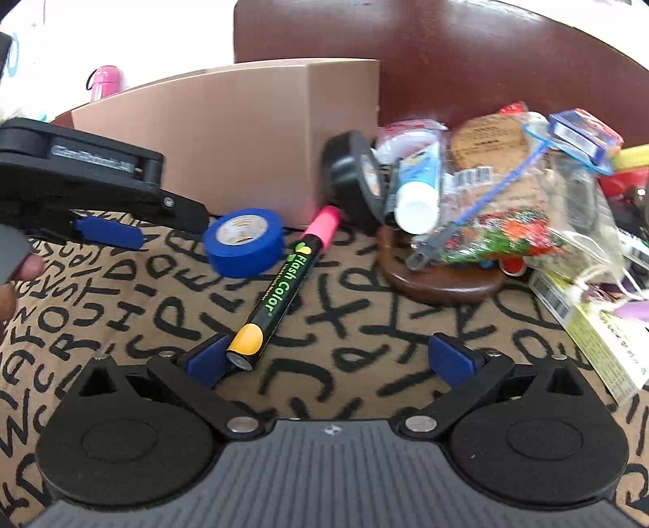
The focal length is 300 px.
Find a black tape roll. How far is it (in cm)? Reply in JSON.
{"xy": [352, 169], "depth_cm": 19.4}
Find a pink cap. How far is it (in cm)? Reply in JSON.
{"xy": [325, 224], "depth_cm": 21.1}
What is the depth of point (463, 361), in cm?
9.2
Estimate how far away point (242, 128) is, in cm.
18.6
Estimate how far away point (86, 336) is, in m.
0.145
